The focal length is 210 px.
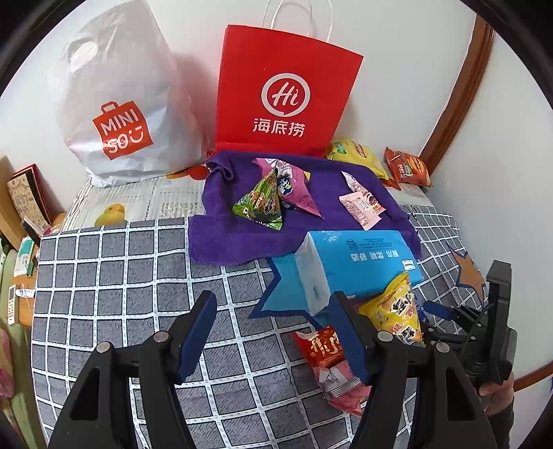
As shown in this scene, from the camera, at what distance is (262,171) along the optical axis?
1.017ft

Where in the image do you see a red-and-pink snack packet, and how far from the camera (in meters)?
(330, 366), 0.177 meters

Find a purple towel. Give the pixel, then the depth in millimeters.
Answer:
(238, 235), 237 millimeters

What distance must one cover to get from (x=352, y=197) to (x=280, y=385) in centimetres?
32.8

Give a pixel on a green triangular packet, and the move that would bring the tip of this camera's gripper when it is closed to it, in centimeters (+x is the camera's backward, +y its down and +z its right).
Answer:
(261, 204), offset (-11.4, -7.6, -1.3)

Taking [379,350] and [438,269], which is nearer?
[379,350]

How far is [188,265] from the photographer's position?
0.788 feet

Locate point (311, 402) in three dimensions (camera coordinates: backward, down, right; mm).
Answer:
(-165, 163, 39)

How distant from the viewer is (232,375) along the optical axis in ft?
0.573

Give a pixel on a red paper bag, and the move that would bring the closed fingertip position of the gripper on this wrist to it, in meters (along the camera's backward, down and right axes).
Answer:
[283, 93], offset (-0.163, -0.279, 0.019)

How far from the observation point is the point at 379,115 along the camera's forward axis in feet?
1.485

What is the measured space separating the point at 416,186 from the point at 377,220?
36.3 cm

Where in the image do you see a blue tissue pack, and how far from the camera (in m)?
[356, 263], 0.219 m

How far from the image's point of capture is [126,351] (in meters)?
0.063

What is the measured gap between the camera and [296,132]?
0.358m

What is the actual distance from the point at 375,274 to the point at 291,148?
0.284m

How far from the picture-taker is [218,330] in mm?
203

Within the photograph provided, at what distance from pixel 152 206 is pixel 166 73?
8.12 inches

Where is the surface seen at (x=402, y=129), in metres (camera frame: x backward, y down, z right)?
(-0.495, -0.338, 0.396)

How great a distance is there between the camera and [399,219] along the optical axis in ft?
1.119

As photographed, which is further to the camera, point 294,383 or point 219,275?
point 219,275

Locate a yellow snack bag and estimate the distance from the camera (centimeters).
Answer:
(397, 314), 18.9 centimeters

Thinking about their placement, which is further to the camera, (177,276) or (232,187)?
(232,187)
